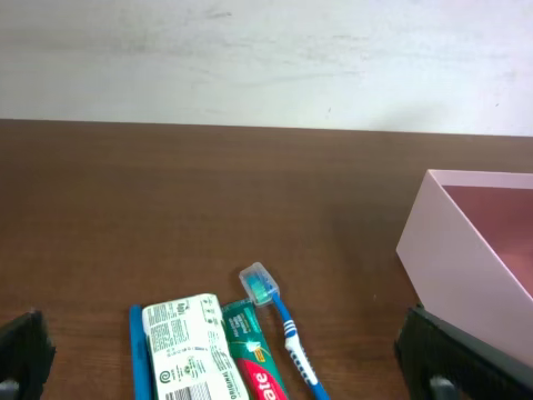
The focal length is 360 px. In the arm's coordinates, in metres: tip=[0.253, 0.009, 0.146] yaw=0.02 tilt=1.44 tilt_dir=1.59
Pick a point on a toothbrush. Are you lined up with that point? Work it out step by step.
Toothbrush: pixel (260, 283)
Where the gripper would land, going straight down: below the image
Offset right in the image ≈ 0.031 m
Offset up in the image ≈ 0.154 m
Image right, in the arm's axes = (cos(yaw), sin(yaw)) = (cos(0.02), sin(0.02)) = (1.000, 0.020)
Image up, in the arm's axes = (-sin(yaw), cos(yaw)) = (-0.020, 1.000)
Move = offset right × image right + offset up × image up = 0.031 × (1.000, 0.020) + 0.154 × (-0.020, 1.000) = (0.028, 0.155) m
Goal = tip + move = (0.253, 0.009) + (0.028, 0.155) = (0.281, 0.164) m
Length of the move = √(0.028² + 0.155²) = 0.158 m
Lined up (within 0.02 m)? 0.158 ≥ 0.02, so no
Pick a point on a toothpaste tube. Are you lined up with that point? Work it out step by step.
Toothpaste tube: pixel (250, 350)
Where the gripper would land, going straight down: below the image
Offset right in the image ≈ 0.020 m
Offset up in the image ≈ 0.090 m
Image right, in the arm's axes = (cos(yaw), sin(yaw)) = (cos(0.02), sin(0.02)) = (1.000, 0.020)
Image up, in the arm's axes = (-sin(yaw), cos(yaw)) = (-0.020, 1.000)
Move = offset right × image right + offset up × image up = 0.020 × (1.000, 0.020) + 0.090 × (-0.020, 1.000) = (0.018, 0.090) m
Goal = tip + move = (0.253, 0.009) + (0.018, 0.090) = (0.271, 0.099) m
Length of the move = √(0.018² + 0.090²) = 0.092 m
Lined up (within 0.02 m)? 0.092 ≥ 0.02, so no
